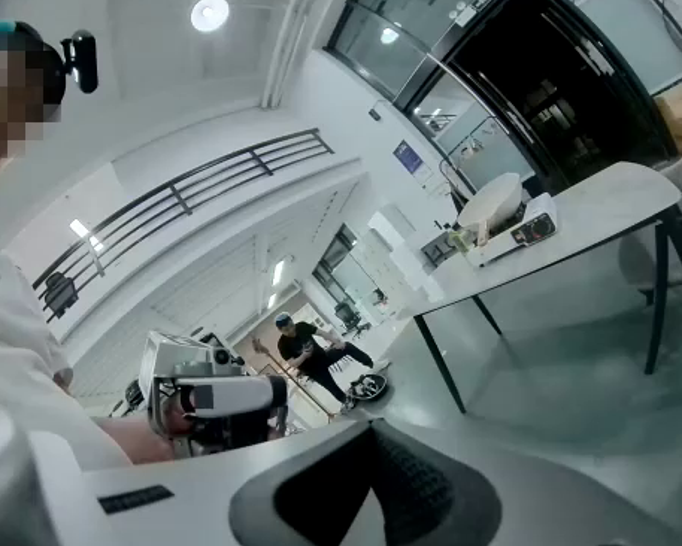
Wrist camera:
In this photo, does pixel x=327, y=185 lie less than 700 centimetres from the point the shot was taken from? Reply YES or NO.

YES

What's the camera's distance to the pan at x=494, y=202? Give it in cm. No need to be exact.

72 centimetres

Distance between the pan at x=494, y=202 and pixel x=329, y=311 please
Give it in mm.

4633 millimetres

